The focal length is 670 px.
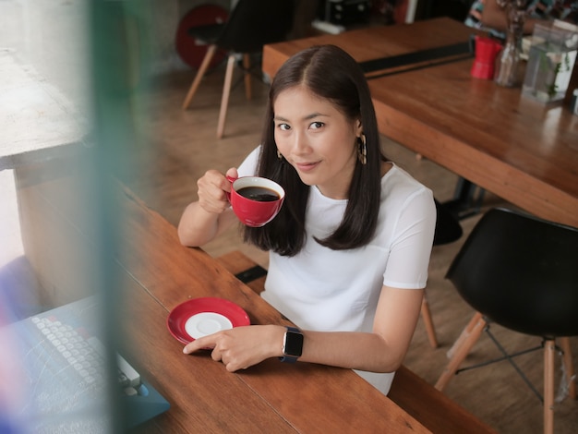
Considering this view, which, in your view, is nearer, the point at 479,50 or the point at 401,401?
the point at 401,401

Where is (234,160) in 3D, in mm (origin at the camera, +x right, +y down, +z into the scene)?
(-272, -286, 3361)

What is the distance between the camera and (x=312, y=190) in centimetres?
142

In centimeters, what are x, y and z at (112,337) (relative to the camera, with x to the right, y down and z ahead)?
(-9, 6, 34)

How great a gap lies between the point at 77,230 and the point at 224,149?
3107 mm

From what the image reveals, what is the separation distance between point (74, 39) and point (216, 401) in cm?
80

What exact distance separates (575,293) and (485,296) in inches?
8.6

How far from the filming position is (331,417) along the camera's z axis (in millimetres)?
1001

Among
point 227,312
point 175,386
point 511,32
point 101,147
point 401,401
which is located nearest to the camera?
point 101,147

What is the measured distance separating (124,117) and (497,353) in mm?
2222

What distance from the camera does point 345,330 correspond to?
4.77ft

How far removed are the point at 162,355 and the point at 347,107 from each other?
56cm

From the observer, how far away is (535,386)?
7.15 feet

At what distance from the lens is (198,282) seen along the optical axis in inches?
50.4

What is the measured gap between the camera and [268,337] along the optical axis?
42.6 inches

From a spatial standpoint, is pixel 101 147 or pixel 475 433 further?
pixel 475 433

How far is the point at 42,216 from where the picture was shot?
64 cm

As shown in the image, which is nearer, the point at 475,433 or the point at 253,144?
the point at 475,433

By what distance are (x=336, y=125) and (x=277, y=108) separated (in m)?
0.12

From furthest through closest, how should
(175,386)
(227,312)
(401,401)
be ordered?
(401,401)
(227,312)
(175,386)

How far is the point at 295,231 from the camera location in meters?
1.42

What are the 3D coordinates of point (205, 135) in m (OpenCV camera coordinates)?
(-0.45, -0.44, 3.58)

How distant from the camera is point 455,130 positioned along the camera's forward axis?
6.43 ft
